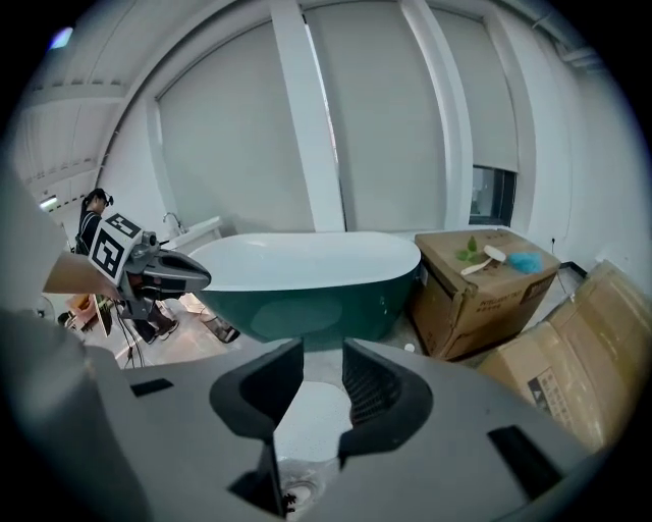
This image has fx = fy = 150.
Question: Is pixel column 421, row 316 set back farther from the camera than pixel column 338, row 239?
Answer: No.

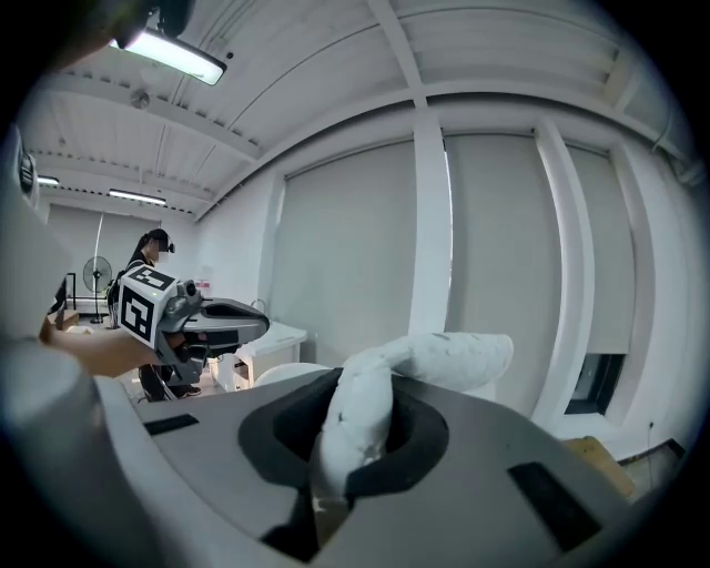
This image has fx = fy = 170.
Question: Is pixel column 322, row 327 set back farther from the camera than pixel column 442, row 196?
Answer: Yes.

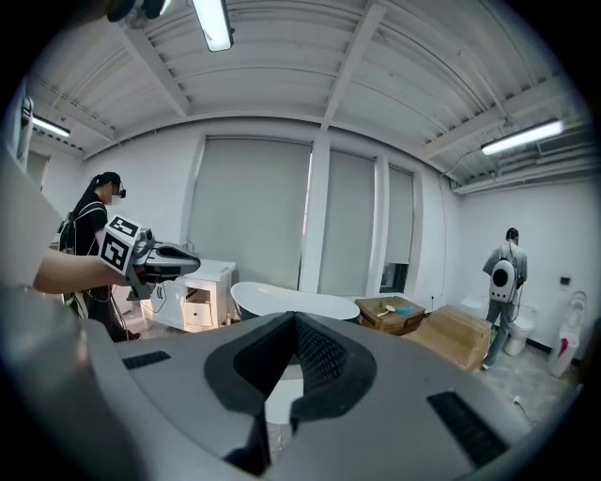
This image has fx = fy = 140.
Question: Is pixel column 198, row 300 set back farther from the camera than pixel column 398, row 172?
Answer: No.

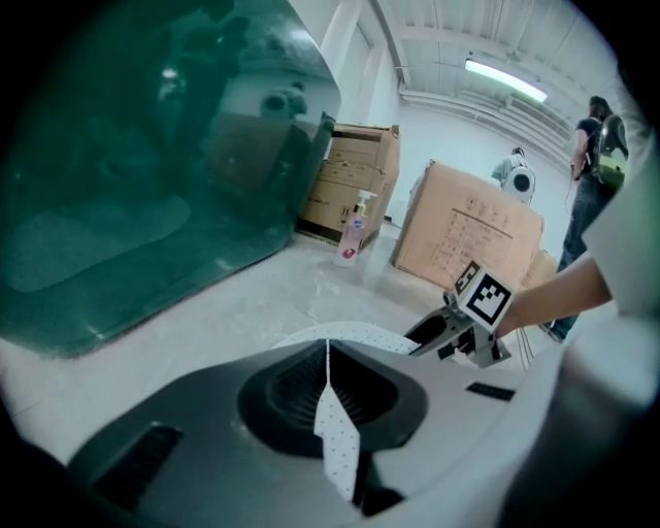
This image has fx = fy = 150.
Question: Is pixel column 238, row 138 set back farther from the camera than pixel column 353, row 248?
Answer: No.

